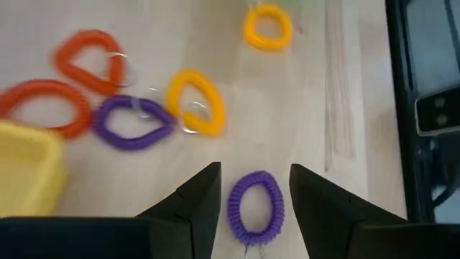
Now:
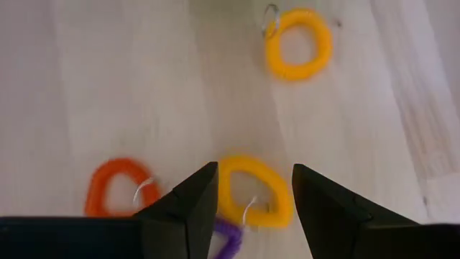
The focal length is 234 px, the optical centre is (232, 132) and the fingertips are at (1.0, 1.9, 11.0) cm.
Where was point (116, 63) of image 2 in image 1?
out of view
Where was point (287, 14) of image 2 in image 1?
[266, 3]
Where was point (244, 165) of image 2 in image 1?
[198, 78]
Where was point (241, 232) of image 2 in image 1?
[175, 122]
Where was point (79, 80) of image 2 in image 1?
out of view
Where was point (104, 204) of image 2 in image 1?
[72, 62]
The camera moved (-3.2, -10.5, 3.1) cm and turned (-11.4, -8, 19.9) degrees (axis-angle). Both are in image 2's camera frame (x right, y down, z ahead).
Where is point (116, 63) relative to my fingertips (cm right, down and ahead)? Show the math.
Match in image 1: out of view, so can't triangulate
Depth by eye ≈ 18.6 cm
Right of the camera = (x − centre x) × depth / focal length = (116 − 232) × 18.6 / 234 = -9.2 cm
Down from the camera = (y − centre y) × depth / focal length = (63 − 132) × 18.6 / 234 = -5.5 cm
Offset = (right, down, depth) − fingertips = (-9.2, -5.5, 18.6) − (1.0, 1.9, 11.0) = (-10.2, -7.4, 7.6) cm
Is that point where the fingertips would close? no
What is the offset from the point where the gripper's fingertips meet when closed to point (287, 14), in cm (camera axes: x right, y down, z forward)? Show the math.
Match in image 1: (266, 3)
Lens distortion: small
Corrected for the turn = (266, 3) rotated by (11.4, 8, -19.9) degrees = (244, -80)
Disparity in y = -80 − 14 = -94 px
Pixels from centre = -80 − 132 = -212 px
Depth = (focal length × move down − pixels from centre × move ahead) / disparity = (234 × (-10.5) − (-212) × 3.1) / (-94) = (-2457 − (-657.2)) / (-94) = -1799.8 / (-94) = 19.1 cm
Right of the camera = (x − centre x) × depth / focal length = (287 − 232) × 19.1 / 234 = 4.5 cm
Down from the camera = (y − centre y) × depth / focal length = (14 − 132) × 19.1 / 234 = -9.6 cm
Offset = (right, down, depth) − fingertips = (4.5, -9.6, 19.1) − (1.0, 1.9, 11.0) = (3.5, -11.5, 8.1) cm
Is that point where the fingertips would close? no
